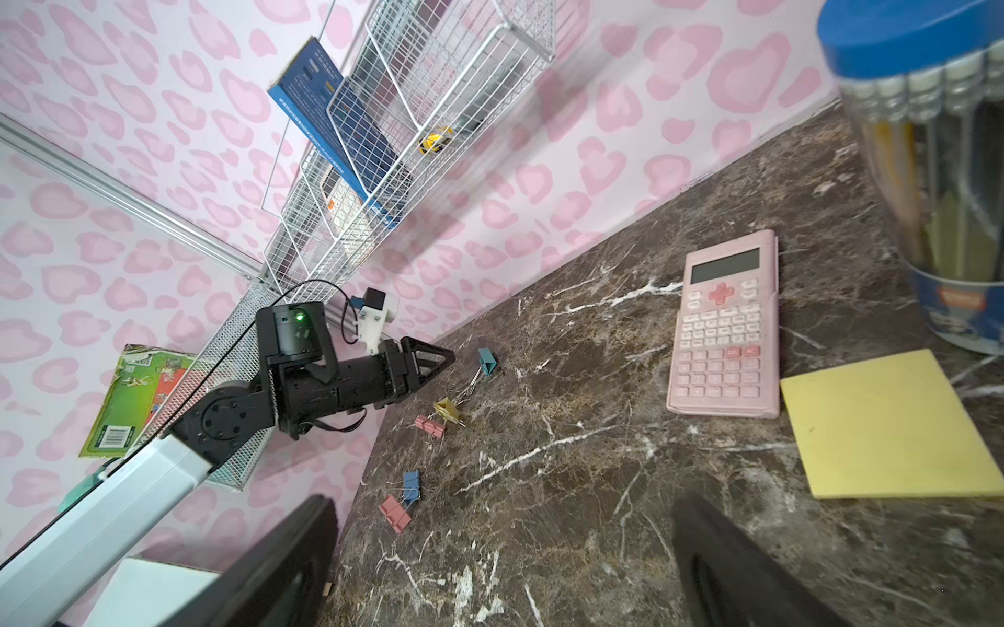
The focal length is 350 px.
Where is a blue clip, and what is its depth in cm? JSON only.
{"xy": [486, 358], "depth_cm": 60.3}
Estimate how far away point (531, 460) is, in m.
0.428
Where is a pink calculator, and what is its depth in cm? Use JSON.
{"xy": [723, 373], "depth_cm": 28.9}
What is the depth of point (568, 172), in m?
0.509
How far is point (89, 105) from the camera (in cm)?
59.1
